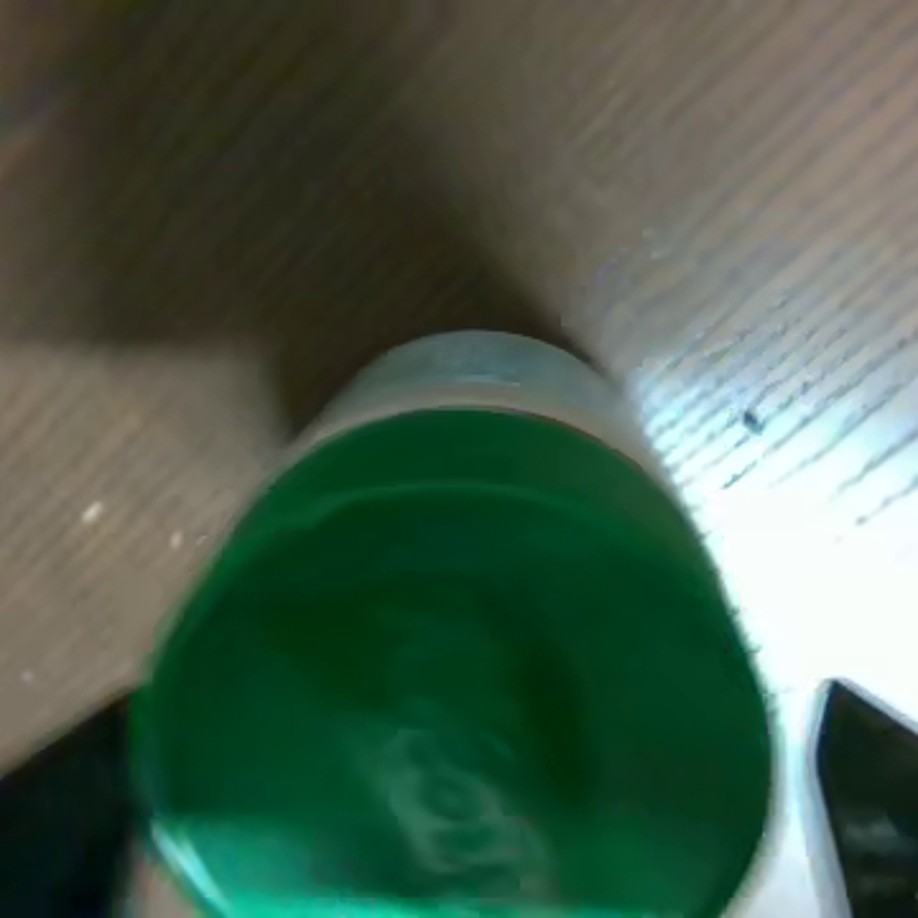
(1) Please find the distance between the small green-topped container @ (455,712) and the gripper's fingertips. Measure in centimetres.
Solution: The Euclidean distance from the gripper fingertips to the small green-topped container @ (455,712) is 2 cm.
